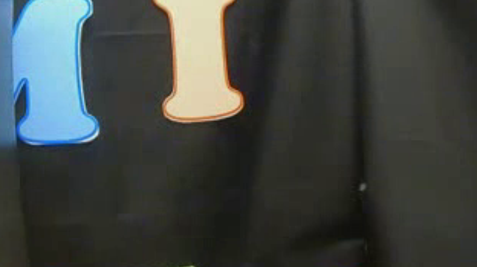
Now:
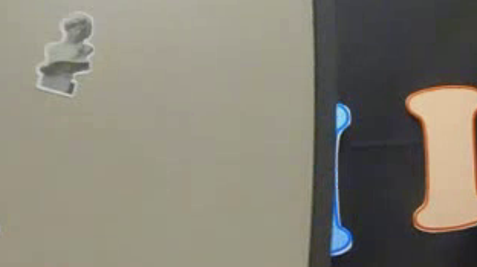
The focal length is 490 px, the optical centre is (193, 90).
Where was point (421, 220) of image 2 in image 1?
[170, 109]
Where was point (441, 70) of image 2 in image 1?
out of view
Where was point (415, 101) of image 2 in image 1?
out of view
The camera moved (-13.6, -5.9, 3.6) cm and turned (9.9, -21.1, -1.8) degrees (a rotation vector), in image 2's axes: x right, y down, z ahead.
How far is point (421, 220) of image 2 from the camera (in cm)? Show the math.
Match in image 1: (170, 109)
Lens distortion: too large to triangulate
Depth ≈ 78.3 cm
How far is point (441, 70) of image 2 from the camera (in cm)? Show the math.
Match in image 1: out of view, so can't triangulate
Depth ≈ 83.3 cm
